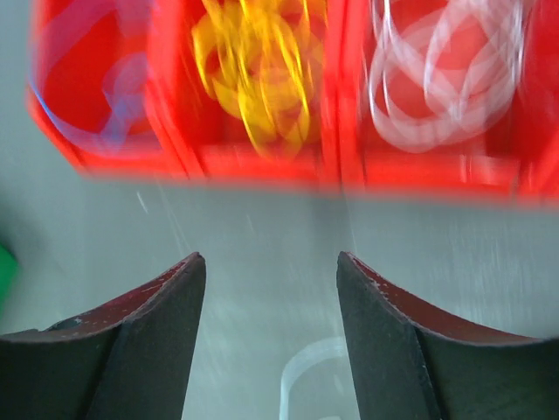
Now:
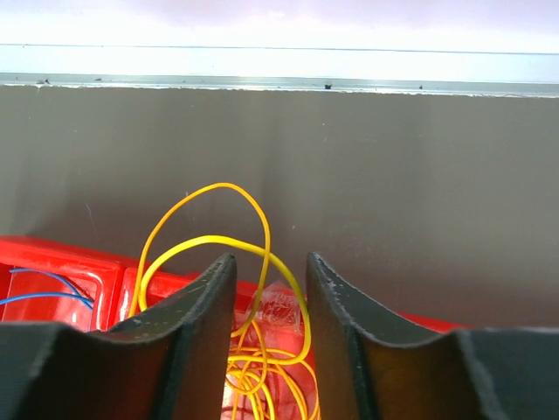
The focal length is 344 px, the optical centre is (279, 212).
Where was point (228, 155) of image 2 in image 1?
out of view
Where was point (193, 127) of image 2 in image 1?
out of view
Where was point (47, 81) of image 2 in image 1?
out of view
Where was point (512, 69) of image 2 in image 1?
out of view
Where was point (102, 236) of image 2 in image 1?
out of view
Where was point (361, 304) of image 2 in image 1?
on the gripper
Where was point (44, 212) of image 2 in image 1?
out of view
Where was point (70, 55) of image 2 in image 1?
out of view
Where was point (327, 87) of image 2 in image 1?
out of view
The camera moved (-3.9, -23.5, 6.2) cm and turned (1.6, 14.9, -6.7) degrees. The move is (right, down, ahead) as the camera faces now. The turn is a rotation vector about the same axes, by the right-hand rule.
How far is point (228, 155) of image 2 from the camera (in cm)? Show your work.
Match in image 1: out of view, so can't triangulate
Depth ≈ 22.8 cm
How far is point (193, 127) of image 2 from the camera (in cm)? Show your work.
Match in image 1: out of view, so can't triangulate
Depth ≈ 22.9 cm
